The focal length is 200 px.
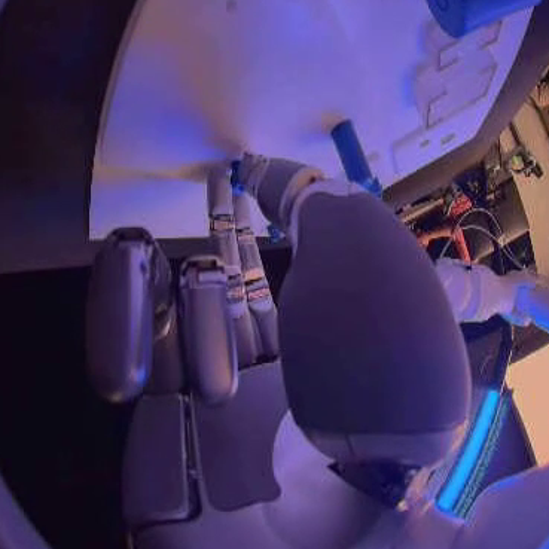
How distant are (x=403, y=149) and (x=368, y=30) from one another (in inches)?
6.51

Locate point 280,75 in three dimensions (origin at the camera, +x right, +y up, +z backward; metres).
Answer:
(0.001, 0.081, -0.081)

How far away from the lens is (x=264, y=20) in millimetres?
54

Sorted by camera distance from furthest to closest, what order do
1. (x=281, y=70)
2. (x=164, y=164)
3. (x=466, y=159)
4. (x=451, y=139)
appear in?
(x=466, y=159) > (x=451, y=139) > (x=164, y=164) > (x=281, y=70)

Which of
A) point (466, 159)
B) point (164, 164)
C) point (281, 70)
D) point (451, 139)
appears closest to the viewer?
point (281, 70)

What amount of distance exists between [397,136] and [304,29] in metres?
0.15

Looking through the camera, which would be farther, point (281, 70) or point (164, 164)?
point (164, 164)

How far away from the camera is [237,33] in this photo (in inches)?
2.22

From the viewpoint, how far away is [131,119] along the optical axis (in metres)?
0.07

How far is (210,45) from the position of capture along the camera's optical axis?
0.06m

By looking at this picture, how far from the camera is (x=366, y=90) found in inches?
3.94

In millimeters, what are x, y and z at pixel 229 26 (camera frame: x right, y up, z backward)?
(-20, 77, -53)

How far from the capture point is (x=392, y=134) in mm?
155

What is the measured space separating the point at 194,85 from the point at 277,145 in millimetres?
74

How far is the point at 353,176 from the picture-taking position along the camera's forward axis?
109mm

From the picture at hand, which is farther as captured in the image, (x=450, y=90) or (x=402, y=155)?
(x=402, y=155)

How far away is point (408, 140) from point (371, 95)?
0.10 m

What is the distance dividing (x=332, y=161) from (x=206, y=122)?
0.419ft

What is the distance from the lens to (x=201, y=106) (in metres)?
0.08

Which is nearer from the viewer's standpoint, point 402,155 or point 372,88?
point 372,88

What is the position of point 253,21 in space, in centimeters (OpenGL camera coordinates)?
(-1.1, 8.0, -5.3)

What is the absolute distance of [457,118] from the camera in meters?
0.14

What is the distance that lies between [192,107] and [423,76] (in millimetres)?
156
